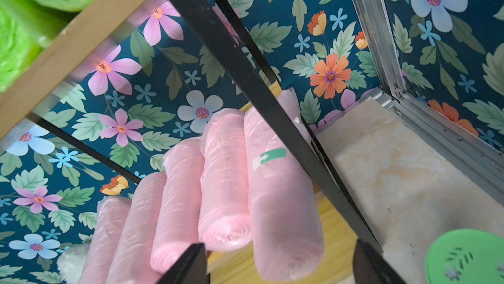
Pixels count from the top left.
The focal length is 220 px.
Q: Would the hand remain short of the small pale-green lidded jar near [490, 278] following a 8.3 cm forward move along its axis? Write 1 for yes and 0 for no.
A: 0
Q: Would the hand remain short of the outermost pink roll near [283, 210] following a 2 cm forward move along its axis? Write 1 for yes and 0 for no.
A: 1
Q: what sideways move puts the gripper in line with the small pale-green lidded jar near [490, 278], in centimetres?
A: Approximately 14.7 cm to the right.
